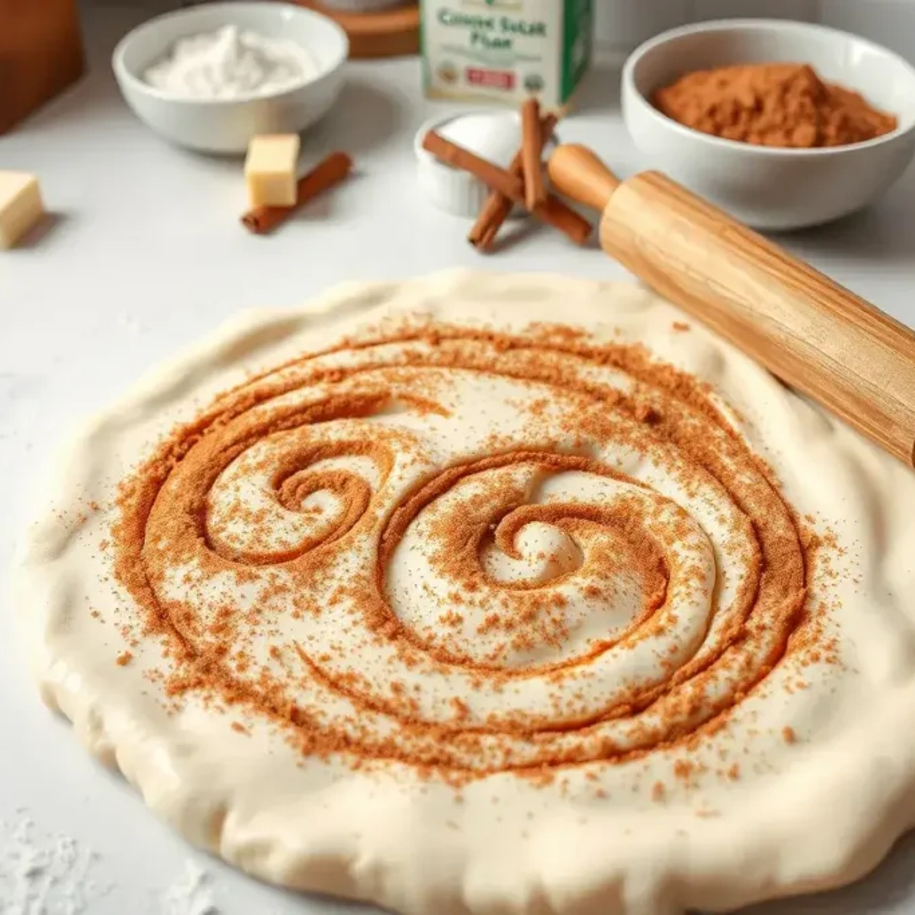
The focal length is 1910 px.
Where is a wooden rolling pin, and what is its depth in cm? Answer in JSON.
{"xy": [823, 338], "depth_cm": 91.4}
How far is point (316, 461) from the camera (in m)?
0.919
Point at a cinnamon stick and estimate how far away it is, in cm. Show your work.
Location: (509, 186)
Endpoints: (425, 137), (590, 235)
Span in pixels = sqrt((590 - 425)^2 + (235 - 137)^2) = 192 px
Real span ≈ 10.7 cm
Distance from the camera = focal length * real span / span in pixels = 1910 * 10.7 / 192 = 106.4 cm
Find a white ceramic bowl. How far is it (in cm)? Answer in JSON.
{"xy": [775, 168], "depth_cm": 100.6}
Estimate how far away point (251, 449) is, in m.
0.916
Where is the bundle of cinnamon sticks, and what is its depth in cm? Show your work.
Location: (513, 181)
Endpoints: (430, 130), (587, 240)
Span in pixels = sqrt((587 - 430)^2 + (240 - 130)^2) = 192 px
Real span ≈ 10.7 cm
Distance from the camera = focal length * real span / span in pixels = 1910 * 10.7 / 192 = 106.4 cm
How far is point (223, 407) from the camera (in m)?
0.939
